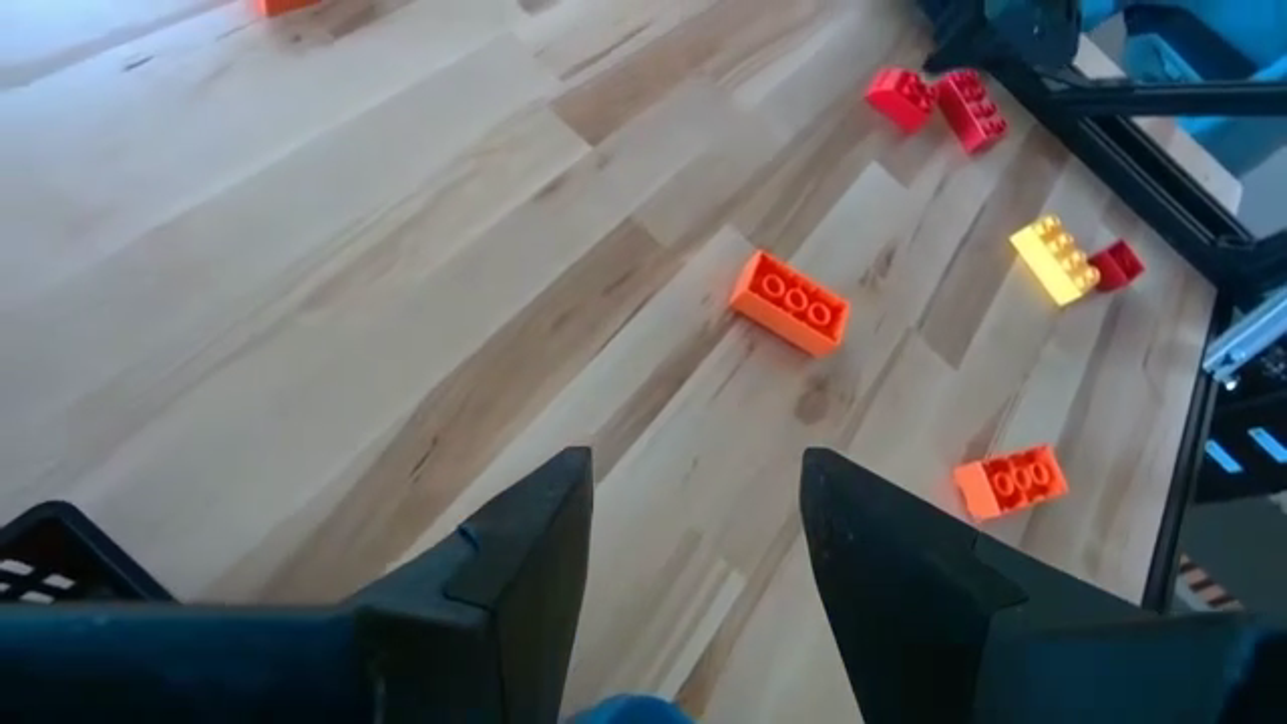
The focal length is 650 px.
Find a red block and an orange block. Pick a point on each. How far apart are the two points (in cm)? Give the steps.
Red block: at (899, 97), depth: about 48.7 cm
Orange block: at (785, 300), depth: about 37.2 cm
Offset across the image: about 19.9 cm
Depth offset = 48.7 - 37.2 = 11.5 cm
Straight-line distance = sqrt(offset across the image^2 + depth offset^2) = sqrt(19.9^2 + 11.5^2) = 23.0 cm
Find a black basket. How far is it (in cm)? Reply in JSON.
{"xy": [65, 564], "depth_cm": 21.0}
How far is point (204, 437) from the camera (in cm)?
26.5
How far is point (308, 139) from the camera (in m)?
0.326
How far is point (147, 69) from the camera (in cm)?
31.0
